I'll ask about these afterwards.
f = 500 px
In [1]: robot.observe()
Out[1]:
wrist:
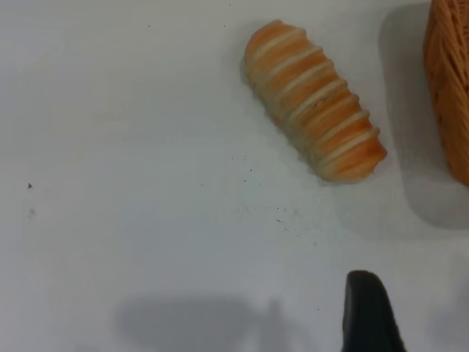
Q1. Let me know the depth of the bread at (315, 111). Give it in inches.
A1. Approx. 15.2 inches

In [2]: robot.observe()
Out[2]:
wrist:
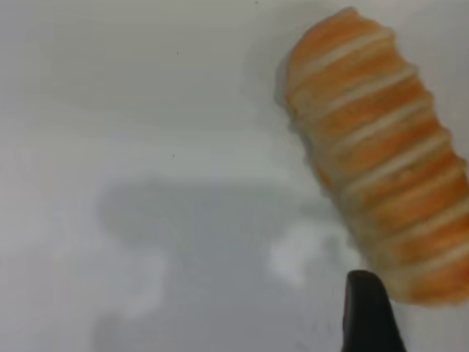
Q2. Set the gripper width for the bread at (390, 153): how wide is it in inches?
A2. Approx. 2.5 inches

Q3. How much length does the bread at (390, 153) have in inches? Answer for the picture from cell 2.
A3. Approx. 5.6 inches

